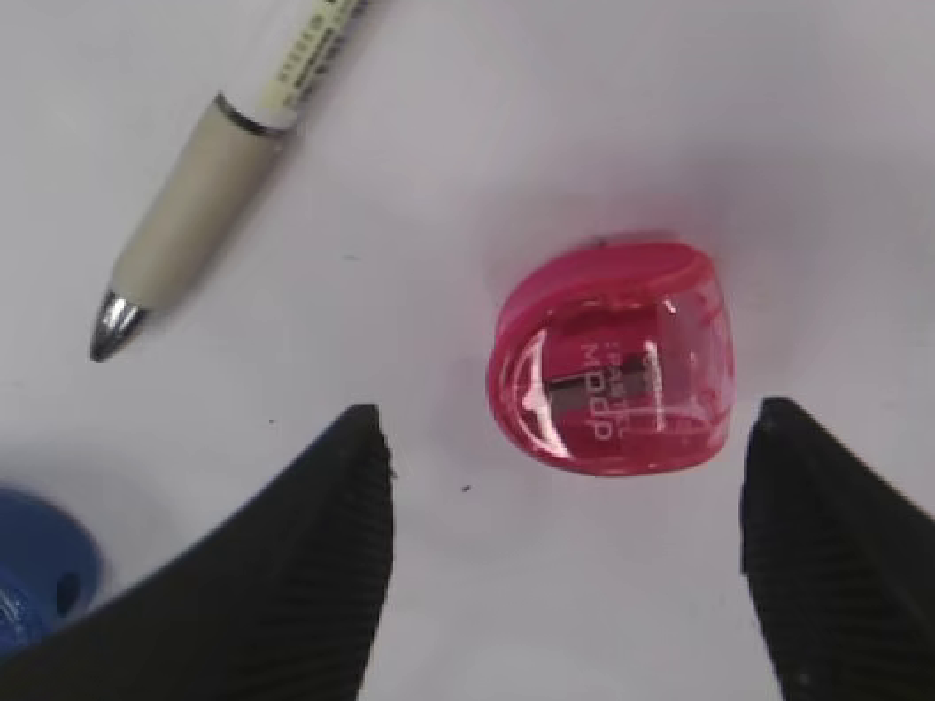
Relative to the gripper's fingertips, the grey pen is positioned 49 millimeters left, 32 millimeters up and 31 millimeters forward.
